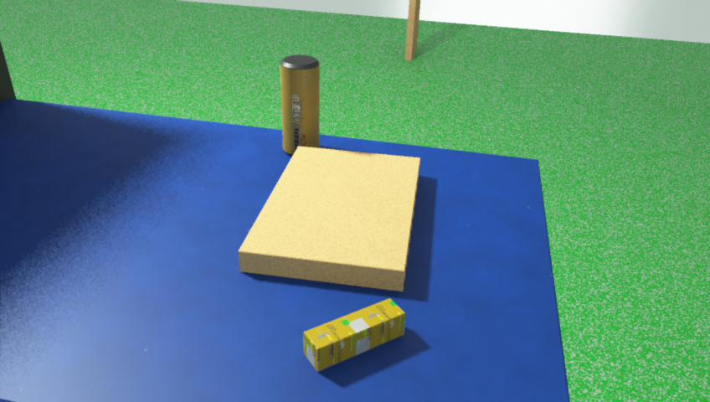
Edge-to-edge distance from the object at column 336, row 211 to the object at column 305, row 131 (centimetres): 1.5 cm
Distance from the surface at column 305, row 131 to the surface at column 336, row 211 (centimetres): 19.2 cm
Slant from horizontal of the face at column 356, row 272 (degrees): 90°
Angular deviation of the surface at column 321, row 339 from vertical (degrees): 90°
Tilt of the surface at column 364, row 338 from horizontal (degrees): 90°
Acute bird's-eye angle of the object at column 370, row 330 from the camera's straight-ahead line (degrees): 57°
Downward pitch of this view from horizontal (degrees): 30°
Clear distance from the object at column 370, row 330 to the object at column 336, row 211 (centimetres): 4.2 cm
